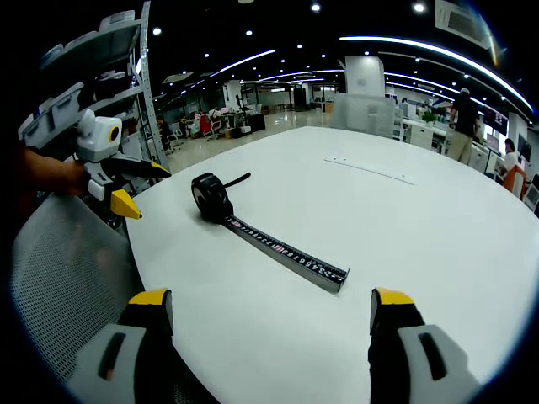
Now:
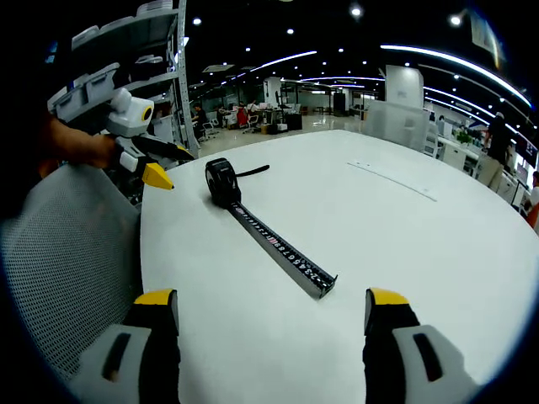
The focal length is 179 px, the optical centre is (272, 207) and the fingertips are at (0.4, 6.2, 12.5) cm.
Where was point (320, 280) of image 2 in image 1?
[335, 276]
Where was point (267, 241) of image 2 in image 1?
[273, 249]
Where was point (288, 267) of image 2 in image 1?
[301, 270]
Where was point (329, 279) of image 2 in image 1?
[343, 274]
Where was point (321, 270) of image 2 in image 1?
[333, 267]
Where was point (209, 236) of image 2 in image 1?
[211, 255]
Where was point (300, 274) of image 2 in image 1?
[314, 274]
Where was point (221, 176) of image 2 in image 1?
[212, 192]
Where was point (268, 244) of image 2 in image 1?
[275, 253]
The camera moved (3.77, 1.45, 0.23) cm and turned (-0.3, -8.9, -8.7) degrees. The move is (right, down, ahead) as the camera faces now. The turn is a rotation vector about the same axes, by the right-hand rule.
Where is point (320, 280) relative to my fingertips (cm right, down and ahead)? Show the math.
In image 1: (335, 276)
Lens distortion: small
Without the rotation = (335, 276) rotated by (0.3, 8.9, 8.7) degrees = (356, 291)
Parallax in x = 356 − 320 = 36 px
Pixels from centre = 356 − 272 = 84 px
Depth = (focal length × move right − pixels from centre × move ahead) / parallax = (179 × 3.77 − 84 × 0.23) / 36 = (674.83 − 19.32) / 36 = 655.51 / 36 = 18.2 cm
Right of the camera ≈ 5.3 cm
Down from the camera ≈ 8.0 cm
From the fingertips = (right, down, depth) − fingertips = (5.3, 8.0, 18.2) − (0.4, 6.2, 12.5) = (4.9, 1.8, 5.7) cm
Would closing now pinch that exact spot? no
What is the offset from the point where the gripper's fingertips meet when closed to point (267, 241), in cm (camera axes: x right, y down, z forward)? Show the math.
In image 1: (273, 249)
Lens distortion: small
Without the rotation = (273, 249) rotated by (0.3, 8.9, 8.7) degrees = (295, 250)
Parallax in x = 295 − 267 = 28 px
Pixels from centre = 295 − 272 = 23 px
Depth = (focal length × move right − pixels from centre × move ahead) / parallax = (179 × 3.77 − 23 × 0.23) / 28 = (674.83 − 5.29) / 28 = 669.54 / 28 = 23.9 cm
Right of the camera = (x − centre x) × depth / focal length = (267 − 272) × 23.9 / 179 = -0.7 cm
Down from the camera = (y − centre y) × depth / focal length = (241 − 207) × 23.9 / 179 = 4.5 cm
From the fingertips = (right, down, depth) − fingertips = (-0.7, 4.5, 23.9) − (0.4, 6.2, 12.5) = (-1.1, -1.7, 11.4) cm
Would closing now pinch that exact spot? no
